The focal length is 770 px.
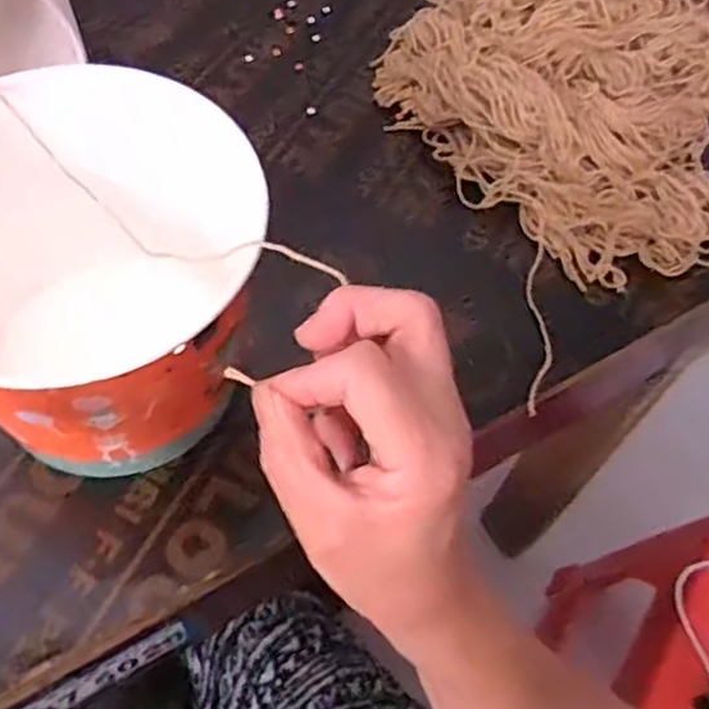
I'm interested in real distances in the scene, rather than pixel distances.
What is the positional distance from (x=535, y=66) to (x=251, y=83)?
0.660 feet

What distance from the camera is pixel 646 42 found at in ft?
1.652

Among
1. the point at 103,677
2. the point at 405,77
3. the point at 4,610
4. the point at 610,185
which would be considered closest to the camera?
the point at 4,610

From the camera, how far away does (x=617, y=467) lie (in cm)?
145.5

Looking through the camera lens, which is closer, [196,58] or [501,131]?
[501,131]

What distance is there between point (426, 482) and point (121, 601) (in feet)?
0.615

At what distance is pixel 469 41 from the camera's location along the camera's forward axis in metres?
0.522

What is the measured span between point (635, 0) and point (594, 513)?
118.7 centimetres

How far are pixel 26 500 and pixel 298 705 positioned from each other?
323 mm

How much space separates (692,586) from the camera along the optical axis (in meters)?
0.740

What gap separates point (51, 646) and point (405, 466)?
20.6 cm

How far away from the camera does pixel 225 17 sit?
584 millimetres

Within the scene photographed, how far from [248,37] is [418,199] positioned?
197mm

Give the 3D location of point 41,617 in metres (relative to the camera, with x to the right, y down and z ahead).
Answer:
(-0.146, 0.120, 0.366)

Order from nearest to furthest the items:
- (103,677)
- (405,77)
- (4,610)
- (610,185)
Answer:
1. (4,610)
2. (103,677)
3. (610,185)
4. (405,77)

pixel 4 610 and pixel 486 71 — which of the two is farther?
pixel 486 71

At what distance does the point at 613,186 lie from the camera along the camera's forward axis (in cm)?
49.1

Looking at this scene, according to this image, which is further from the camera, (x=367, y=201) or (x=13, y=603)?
(x=367, y=201)

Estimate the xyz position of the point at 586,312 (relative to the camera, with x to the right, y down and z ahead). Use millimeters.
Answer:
(145, -29, 487)

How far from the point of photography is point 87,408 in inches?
12.08

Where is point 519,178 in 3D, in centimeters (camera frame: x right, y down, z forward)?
(10.7, -11.6, 49.7)

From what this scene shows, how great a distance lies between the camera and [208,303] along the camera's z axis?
30.1cm

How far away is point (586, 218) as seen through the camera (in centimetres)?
49.3
